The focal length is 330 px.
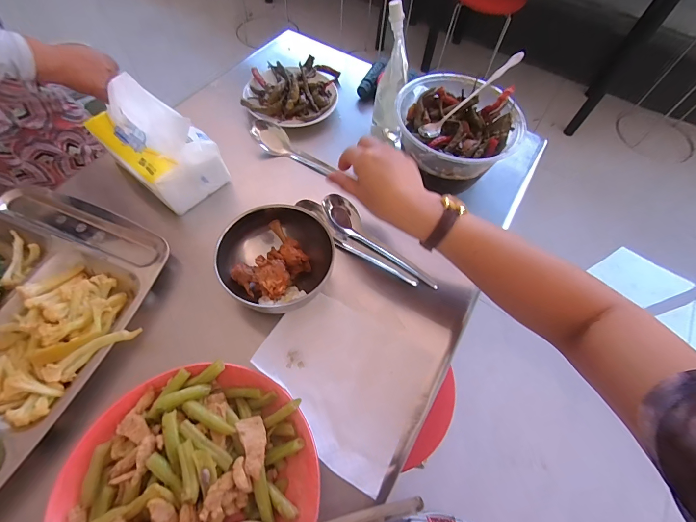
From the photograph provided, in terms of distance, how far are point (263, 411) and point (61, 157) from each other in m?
0.741

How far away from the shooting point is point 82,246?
1.220ft

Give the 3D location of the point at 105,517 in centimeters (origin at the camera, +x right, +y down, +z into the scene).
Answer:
(-18.1, 19.1, 24.7)

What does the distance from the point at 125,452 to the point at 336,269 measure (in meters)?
0.264

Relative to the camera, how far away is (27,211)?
1.299 feet

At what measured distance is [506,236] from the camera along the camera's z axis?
319mm

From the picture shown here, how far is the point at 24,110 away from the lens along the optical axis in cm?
58.6

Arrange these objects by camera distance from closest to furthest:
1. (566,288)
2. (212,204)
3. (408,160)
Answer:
(566,288) → (408,160) → (212,204)

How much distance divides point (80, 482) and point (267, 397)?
0.501 ft

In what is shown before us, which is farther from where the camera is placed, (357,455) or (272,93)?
(272,93)

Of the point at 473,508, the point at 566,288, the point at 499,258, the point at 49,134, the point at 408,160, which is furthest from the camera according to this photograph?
the point at 473,508

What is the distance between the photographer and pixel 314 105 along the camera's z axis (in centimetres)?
52.1

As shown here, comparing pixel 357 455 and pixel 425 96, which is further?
pixel 425 96

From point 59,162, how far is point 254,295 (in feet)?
2.146

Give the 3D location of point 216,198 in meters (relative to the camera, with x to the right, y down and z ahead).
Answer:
(-0.181, -0.086, 0.454)

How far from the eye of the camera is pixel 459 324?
0.392 meters

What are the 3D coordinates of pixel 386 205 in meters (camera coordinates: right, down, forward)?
(0.040, -0.058, 0.346)

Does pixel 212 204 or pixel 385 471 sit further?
pixel 212 204

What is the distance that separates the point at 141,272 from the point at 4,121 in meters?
0.499

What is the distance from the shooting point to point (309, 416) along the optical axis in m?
0.318

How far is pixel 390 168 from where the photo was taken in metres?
0.336

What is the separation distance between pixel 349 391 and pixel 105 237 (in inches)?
13.04

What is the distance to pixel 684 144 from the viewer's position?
66.55 inches
